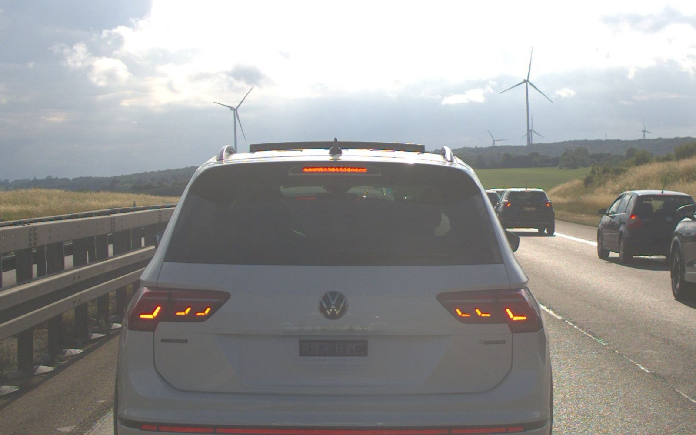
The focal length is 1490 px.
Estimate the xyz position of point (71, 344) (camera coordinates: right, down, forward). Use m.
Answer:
(-2.57, 1.17, 13.83)

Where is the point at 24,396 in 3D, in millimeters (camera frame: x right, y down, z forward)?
(-2416, 1331, 11158)

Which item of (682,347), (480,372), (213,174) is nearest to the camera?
(480,372)

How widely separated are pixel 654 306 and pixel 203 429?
13.5 m

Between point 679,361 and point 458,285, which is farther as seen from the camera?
point 679,361

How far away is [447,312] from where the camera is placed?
18.3 feet

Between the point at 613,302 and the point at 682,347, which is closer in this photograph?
the point at 682,347

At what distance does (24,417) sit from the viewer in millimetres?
9922

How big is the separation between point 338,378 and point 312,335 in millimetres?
412

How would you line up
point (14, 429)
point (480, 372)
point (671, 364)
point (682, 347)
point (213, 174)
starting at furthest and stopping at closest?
point (682, 347) → point (671, 364) → point (14, 429) → point (213, 174) → point (480, 372)

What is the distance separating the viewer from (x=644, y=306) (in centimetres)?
1839

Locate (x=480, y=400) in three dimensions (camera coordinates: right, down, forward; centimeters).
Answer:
(50, 68, 562)

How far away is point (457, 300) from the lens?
5591mm

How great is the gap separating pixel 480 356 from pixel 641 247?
2338 centimetres

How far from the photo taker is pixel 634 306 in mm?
18388

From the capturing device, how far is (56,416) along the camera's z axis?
31.8ft

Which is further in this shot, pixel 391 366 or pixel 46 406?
pixel 46 406

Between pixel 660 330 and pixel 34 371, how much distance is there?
652cm

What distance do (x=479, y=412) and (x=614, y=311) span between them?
12.5 metres

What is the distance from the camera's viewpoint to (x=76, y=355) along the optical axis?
44.6ft

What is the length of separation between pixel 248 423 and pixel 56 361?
7.83 metres

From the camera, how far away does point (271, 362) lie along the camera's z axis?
17.6ft

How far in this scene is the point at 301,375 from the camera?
5.66 metres
